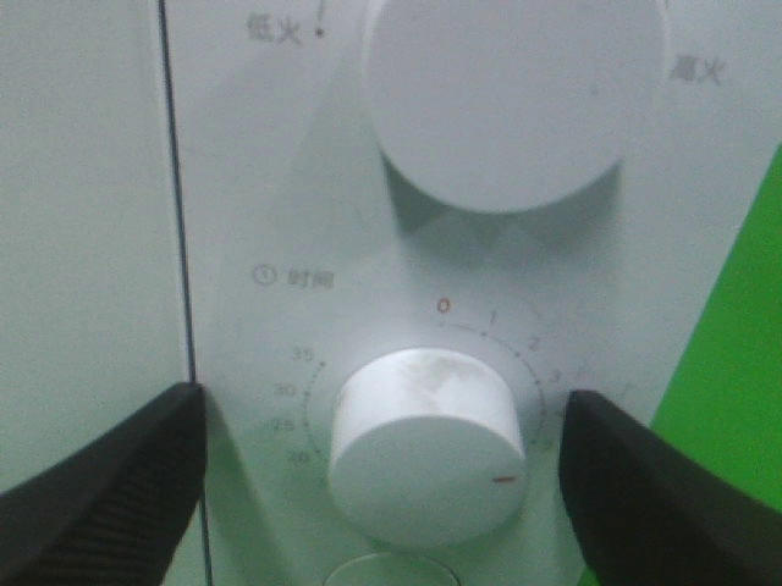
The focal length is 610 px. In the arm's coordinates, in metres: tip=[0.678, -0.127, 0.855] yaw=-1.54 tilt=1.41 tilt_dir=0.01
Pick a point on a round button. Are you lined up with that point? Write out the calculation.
Round button: at (504, 104)
Going straight down, the gripper lands at: (392, 430)
Gap right in the picture ≈ 0.004 m
Gap up in the picture ≈ -0.012 m (as if seen from straight overhead; perspective puts the point's pixel above the landing spot)
Picture right, in the arm's axes = (cos(yaw), sin(yaw)) = (cos(-1.54), sin(-1.54)) = (0.031, -1.000)
Picture up, in the arm's axes = (-sin(yaw), cos(yaw)) = (1.000, 0.031)
Move = gap right × picture right + gap up × picture up = 0.004 × (0.031, -1.000) + (-0.012) × (1.000, 0.031) = (-0.012, -0.004) m
New position = tip + move = (0.678, -0.127) + (-0.012, -0.004) = (0.666, -0.131) m
Length of the move = √((-0.012)² + (-0.004)²) = 0.013 m
Lined up (within 0.02 m)? 0.013 < 0.02, so yes
